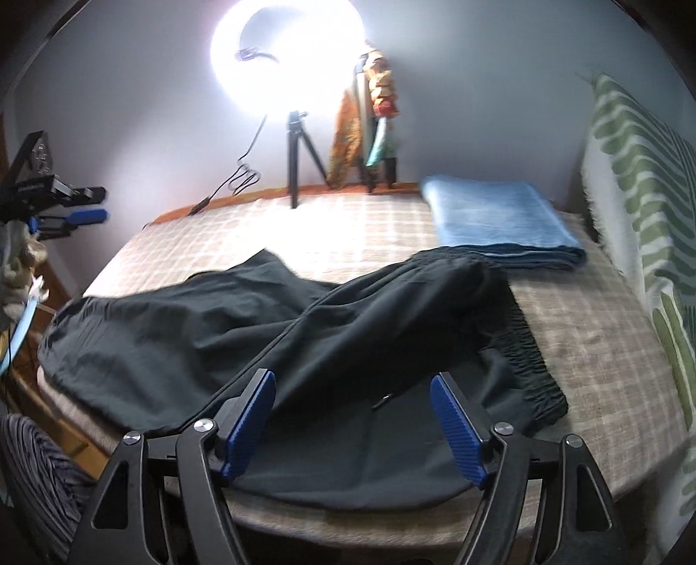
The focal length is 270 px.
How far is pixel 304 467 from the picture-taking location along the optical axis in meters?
0.191

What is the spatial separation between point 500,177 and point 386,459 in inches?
26.00

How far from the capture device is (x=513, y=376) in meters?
0.207

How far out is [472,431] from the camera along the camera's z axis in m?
0.069

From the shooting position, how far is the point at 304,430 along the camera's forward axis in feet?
0.700

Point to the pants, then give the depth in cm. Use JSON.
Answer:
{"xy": [244, 322], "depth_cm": 28.0}

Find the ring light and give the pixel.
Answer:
[287, 57]

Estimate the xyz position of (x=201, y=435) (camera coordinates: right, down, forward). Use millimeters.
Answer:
(-44, 40, 64)

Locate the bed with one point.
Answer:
[600,348]

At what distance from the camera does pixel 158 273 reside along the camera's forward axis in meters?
0.412

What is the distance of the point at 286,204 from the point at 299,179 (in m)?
0.100

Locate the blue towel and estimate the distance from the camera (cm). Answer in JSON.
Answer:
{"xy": [500, 222], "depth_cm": 36.6}

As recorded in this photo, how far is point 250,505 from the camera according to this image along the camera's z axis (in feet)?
0.537

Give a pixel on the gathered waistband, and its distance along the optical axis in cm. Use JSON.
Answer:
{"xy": [533, 361], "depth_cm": 21.2}

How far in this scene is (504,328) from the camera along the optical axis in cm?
24.0

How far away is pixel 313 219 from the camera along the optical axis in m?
0.472

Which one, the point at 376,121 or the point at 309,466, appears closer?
the point at 309,466

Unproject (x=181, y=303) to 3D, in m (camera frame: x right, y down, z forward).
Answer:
(-0.226, 0.003, 0.311)

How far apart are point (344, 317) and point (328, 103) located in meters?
0.453

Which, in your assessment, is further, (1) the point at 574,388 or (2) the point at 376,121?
(2) the point at 376,121

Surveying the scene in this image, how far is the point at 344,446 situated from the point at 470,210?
0.388 metres
